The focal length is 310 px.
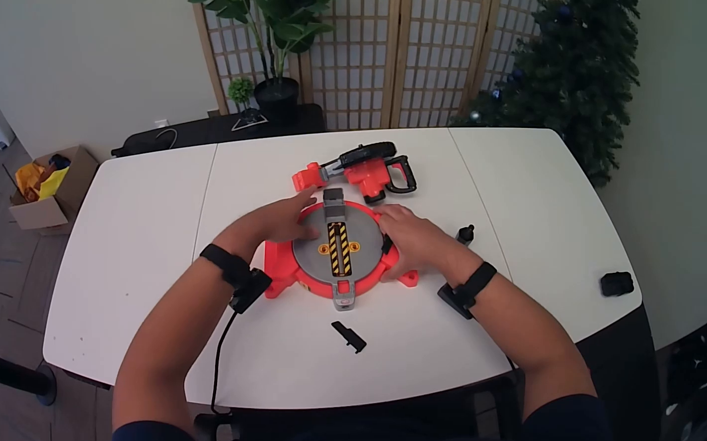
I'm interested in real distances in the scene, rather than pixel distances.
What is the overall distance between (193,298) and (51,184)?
1.66 metres

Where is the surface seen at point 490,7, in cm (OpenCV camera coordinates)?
(60.6, -88.0, 96.0)

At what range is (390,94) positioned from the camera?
1281 mm

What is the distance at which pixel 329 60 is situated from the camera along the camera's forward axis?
3.716 feet

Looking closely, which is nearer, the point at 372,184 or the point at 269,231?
the point at 269,231

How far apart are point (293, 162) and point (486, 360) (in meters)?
0.53

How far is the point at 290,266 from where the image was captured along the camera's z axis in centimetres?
48.1

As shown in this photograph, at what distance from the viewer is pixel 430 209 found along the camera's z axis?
59.2 cm

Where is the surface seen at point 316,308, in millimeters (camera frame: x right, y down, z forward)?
(-59, 144, 483)

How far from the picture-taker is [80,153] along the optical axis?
3.855 feet

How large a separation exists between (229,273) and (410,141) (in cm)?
53.3

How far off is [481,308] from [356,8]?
1096 mm

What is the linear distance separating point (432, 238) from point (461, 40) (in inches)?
43.06

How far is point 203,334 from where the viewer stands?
0.32m

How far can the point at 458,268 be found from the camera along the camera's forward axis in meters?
0.40

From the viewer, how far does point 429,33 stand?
3.457 feet

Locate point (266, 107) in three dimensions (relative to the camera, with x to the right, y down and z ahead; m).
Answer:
(-0.347, -0.449, 1.123)

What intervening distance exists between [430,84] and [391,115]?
0.24 m

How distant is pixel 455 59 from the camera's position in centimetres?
117.1
